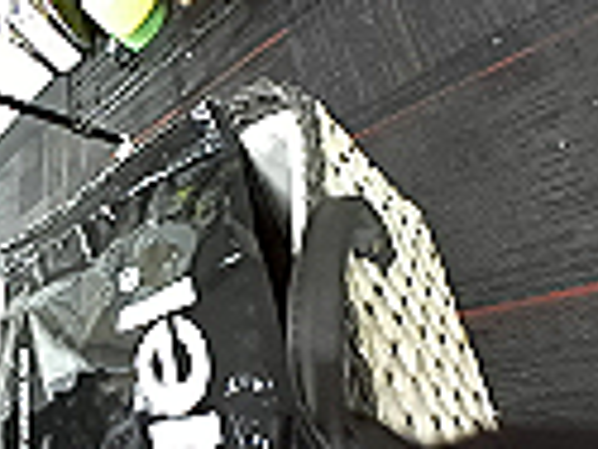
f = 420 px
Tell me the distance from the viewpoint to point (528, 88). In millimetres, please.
Roughly 610 mm.

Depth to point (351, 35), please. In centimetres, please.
Roughly 77.2 cm.

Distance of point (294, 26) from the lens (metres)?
Roughly 0.848 m.

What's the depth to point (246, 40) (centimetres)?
Roughly 91.7 cm.

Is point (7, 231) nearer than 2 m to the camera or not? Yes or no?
Yes.

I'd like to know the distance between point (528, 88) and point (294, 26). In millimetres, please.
Roughly 453 mm.

